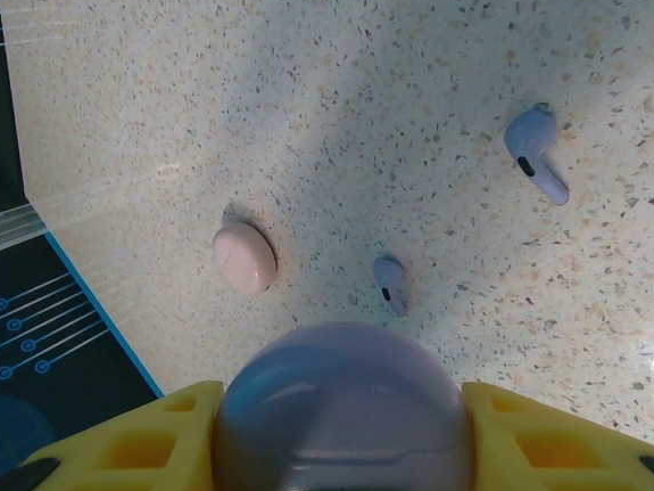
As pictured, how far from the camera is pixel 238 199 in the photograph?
0.945 ft

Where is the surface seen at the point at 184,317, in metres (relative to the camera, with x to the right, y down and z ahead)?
(-0.138, 0.070, 0.436)

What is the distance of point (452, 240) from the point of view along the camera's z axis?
0.191 meters

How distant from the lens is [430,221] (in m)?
0.195

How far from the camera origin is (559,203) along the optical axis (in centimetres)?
14.9

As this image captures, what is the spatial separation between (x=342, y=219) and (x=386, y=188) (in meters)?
0.036

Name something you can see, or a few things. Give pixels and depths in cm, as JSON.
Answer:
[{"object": "purple charging case", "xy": [344, 416], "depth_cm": 7.2}, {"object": "closed pink charging case", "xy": [245, 258], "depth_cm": 27.6}]

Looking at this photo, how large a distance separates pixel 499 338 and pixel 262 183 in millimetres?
155

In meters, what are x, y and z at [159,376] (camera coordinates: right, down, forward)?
(-0.216, 0.169, 0.581)

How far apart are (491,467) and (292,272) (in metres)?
0.226

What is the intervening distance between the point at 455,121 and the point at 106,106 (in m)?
0.305

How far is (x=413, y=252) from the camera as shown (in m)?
0.209

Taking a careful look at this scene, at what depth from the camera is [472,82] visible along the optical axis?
0.515 feet

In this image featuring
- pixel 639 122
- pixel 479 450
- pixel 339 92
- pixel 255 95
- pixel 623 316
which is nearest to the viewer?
pixel 479 450

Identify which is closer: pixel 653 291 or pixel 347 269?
pixel 653 291

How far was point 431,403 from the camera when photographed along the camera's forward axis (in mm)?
73

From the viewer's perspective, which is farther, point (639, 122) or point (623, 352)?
point (623, 352)

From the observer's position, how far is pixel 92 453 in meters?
0.065
